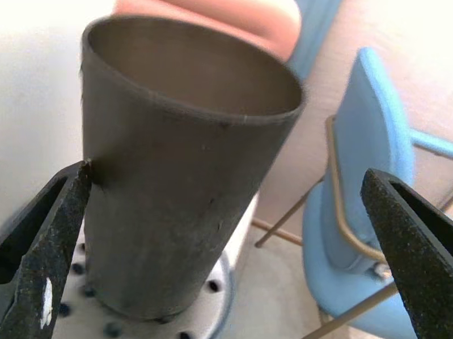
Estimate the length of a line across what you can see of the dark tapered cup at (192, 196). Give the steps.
Real size ≈ 13.6 cm
Edge pixels: (192, 24), (192, 302)
Apparent size = 302 − 24 = 278 px
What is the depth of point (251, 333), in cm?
115.6
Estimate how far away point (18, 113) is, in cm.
17.2
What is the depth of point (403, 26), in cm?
100.9
